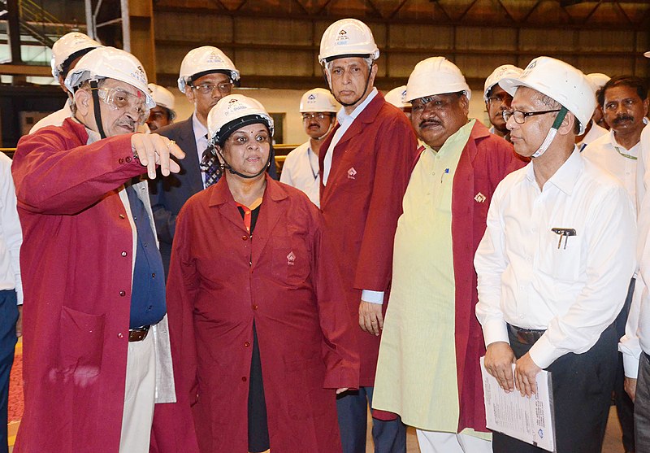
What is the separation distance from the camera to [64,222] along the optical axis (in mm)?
2141

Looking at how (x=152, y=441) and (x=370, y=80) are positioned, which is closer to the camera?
(x=152, y=441)

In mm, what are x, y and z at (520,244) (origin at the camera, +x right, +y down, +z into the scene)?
(705, 64, 2293)

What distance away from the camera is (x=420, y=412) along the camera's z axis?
112 inches

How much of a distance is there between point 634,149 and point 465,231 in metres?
1.78

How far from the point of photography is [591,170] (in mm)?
2193

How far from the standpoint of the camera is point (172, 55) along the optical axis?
47.8 feet

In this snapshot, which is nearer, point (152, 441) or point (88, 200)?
point (88, 200)

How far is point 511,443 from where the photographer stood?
92.5 inches

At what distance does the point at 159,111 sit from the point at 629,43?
1572cm

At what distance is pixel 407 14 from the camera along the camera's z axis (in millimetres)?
16219

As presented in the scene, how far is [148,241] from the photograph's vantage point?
2.42 m

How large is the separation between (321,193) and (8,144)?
6.98 meters

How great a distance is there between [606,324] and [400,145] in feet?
4.46

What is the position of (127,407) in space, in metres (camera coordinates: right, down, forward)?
(-0.74, 0.68, 2.37)

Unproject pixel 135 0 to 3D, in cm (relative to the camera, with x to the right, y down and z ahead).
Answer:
(-289, -344, 969)

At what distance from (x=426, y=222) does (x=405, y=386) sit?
2.46ft

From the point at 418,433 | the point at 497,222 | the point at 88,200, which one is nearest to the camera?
the point at 88,200

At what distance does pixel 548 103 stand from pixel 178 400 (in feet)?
6.00

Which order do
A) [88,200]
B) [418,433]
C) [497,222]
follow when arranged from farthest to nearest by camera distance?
[418,433] > [497,222] > [88,200]

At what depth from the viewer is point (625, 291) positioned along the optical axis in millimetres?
2117

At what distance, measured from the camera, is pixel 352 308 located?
10.4 ft

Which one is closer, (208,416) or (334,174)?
(208,416)
